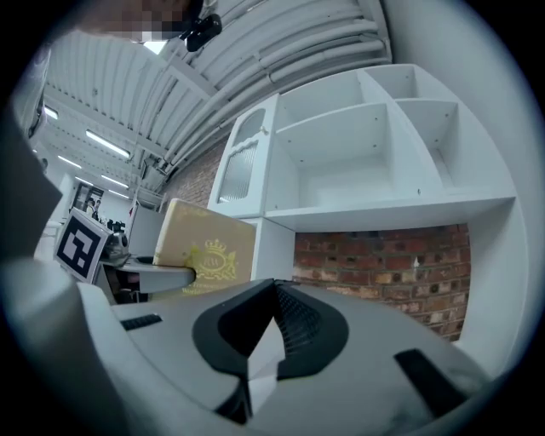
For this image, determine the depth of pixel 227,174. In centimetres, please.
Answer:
Approximately 50.8 centimetres
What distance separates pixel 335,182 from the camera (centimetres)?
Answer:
Approximately 50.3 centimetres
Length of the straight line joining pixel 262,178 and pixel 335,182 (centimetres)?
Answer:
Approximately 32.9 centimetres
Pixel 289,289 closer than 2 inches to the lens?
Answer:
No
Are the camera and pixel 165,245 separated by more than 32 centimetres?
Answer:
No
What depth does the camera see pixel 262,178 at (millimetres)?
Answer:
Approximately 362 millimetres
